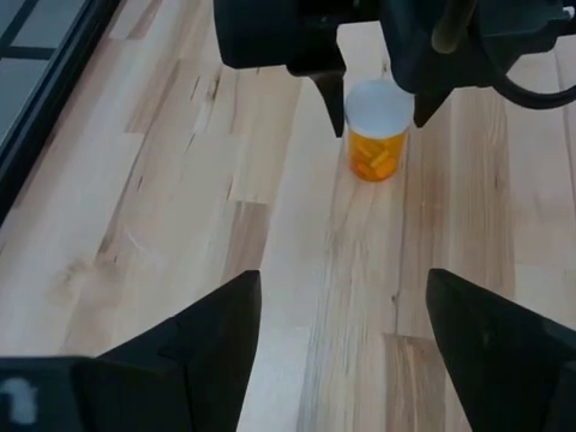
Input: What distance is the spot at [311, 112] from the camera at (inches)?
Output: About 13 in.
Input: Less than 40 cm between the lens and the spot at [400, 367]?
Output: Yes.
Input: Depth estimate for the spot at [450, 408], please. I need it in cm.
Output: About 23 cm.
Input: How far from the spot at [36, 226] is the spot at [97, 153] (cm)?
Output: About 8 cm.
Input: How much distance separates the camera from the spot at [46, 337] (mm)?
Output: About 285 mm.
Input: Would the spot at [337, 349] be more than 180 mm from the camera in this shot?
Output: Yes.
